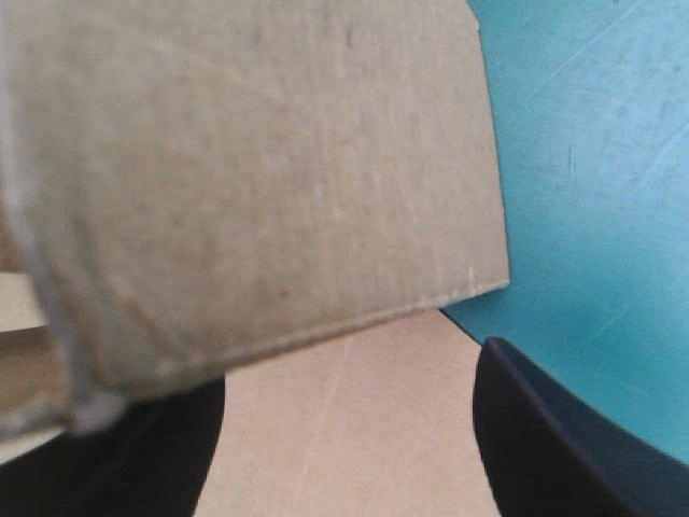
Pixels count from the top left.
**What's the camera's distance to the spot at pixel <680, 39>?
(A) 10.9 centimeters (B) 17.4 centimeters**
B

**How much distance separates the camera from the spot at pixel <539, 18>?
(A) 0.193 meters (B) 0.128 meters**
A

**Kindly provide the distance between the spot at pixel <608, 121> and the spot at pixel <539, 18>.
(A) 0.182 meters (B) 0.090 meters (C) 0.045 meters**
C

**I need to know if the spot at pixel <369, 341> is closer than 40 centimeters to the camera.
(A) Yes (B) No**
A

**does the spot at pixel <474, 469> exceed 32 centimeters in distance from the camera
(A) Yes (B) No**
B

